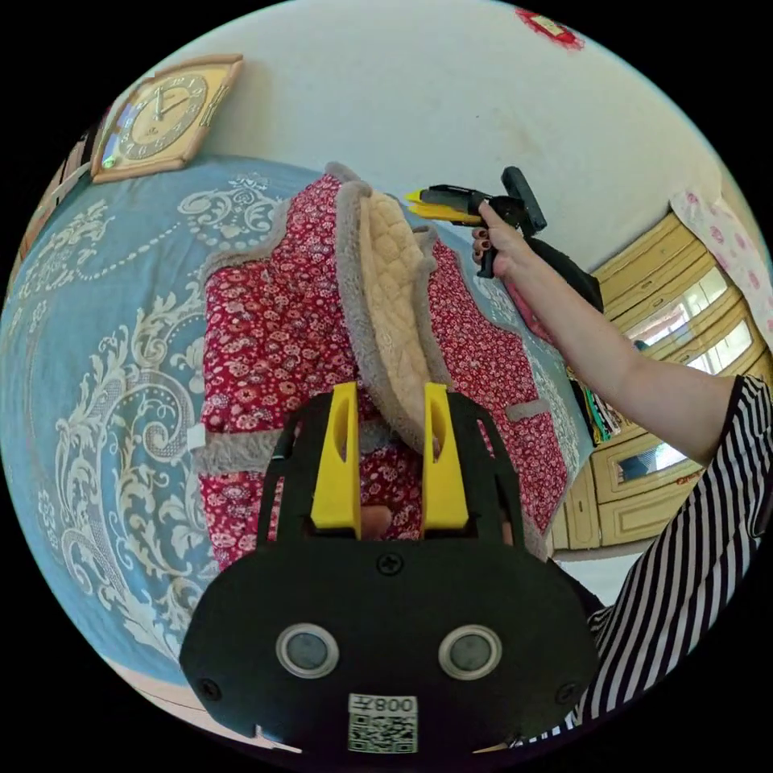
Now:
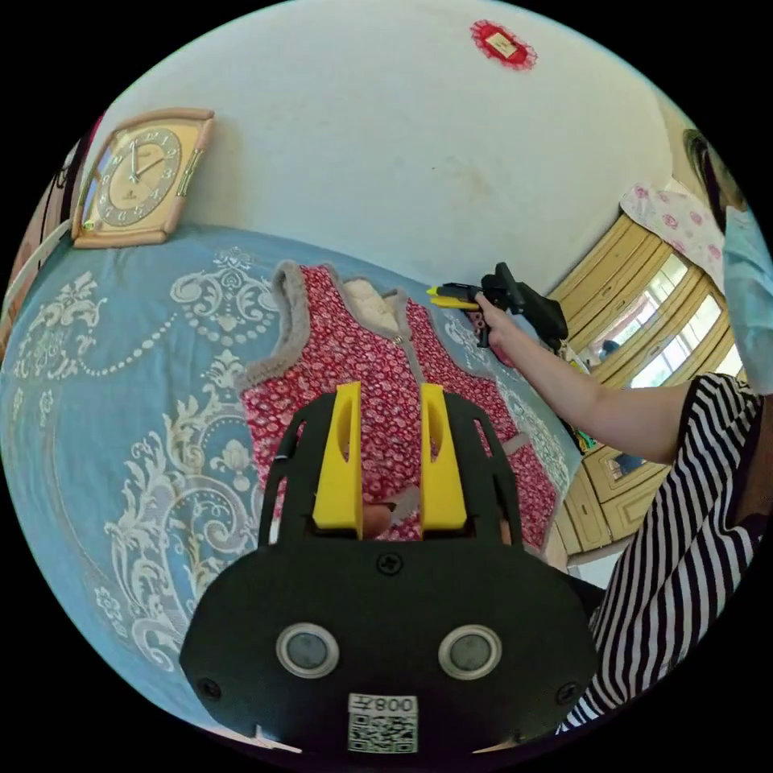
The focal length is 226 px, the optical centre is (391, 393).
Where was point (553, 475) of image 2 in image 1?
[565, 457]
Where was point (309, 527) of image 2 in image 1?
on the gripper
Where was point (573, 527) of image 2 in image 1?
[566, 522]
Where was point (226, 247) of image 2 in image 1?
[245, 172]
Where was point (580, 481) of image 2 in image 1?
[583, 476]
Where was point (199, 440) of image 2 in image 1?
[166, 334]
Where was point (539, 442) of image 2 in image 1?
[556, 418]
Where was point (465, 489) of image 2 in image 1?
on the gripper
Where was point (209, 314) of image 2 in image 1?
[213, 223]
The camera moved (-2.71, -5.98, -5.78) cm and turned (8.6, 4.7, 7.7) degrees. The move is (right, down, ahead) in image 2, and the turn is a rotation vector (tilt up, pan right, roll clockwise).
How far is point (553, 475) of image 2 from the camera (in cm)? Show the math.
Same point in image 1: (565, 457)
Lens distortion: too large to triangulate
Estimated depth ≈ 58.9 cm
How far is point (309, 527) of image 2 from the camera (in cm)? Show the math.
Same point in image 1: it moves with the camera, so can't triangulate
Estimated depth ≈ 6.1 cm
